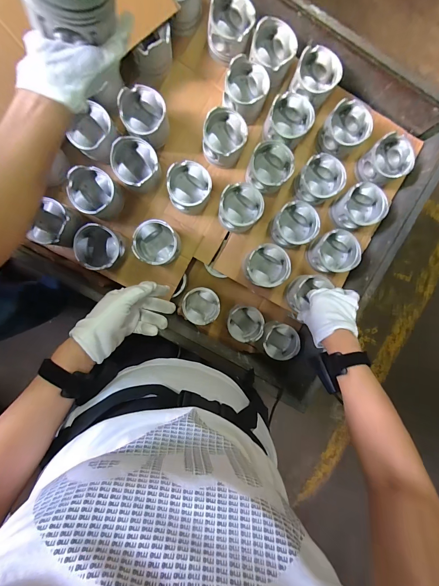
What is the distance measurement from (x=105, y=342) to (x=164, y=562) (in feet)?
0.883

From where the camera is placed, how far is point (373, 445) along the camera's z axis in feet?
1.232

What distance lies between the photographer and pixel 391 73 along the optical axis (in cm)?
57.2

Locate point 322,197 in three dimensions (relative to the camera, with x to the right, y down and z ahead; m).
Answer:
(0.223, -0.205, 0.600)

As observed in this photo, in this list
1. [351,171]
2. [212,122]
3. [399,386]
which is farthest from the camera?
[399,386]

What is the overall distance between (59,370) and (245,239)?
1.525ft

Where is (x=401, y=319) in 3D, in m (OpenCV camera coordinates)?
(0.841, 0.122, 1.283)

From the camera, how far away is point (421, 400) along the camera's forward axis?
1980 millimetres

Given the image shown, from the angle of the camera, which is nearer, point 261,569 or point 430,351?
point 261,569

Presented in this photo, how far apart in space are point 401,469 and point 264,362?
17.20 inches

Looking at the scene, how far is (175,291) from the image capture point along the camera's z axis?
26.28 inches

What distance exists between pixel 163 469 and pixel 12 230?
0.957 feet

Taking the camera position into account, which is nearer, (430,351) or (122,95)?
(122,95)

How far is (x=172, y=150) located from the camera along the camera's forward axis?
641 millimetres

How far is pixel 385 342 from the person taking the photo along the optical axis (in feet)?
4.314

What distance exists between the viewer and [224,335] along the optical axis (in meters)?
0.774

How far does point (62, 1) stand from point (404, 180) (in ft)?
2.334

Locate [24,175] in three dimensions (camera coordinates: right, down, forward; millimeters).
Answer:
(-213, -128, 303)

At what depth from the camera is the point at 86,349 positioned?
369 millimetres

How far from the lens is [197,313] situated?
2.325 feet

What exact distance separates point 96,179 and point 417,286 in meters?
1.403

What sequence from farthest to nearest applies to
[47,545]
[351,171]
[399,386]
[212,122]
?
[399,386], [351,171], [212,122], [47,545]

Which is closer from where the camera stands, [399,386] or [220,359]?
[220,359]
